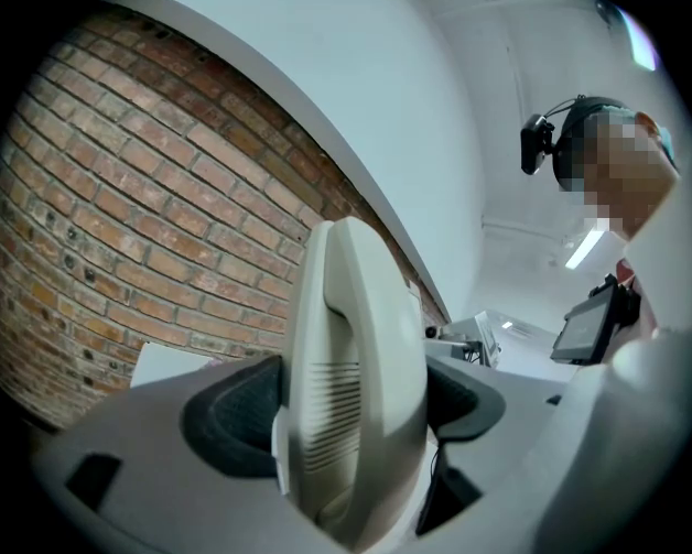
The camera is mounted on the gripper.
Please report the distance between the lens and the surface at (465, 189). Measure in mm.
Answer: around 1004 millimetres
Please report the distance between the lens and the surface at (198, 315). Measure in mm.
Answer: around 343 millimetres
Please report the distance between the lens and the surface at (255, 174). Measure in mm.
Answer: around 348 millimetres
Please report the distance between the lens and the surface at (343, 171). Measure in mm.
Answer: around 451 millimetres
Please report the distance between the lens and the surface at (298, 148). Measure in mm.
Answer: around 389 millimetres
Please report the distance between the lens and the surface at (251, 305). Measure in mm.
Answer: around 435 millimetres
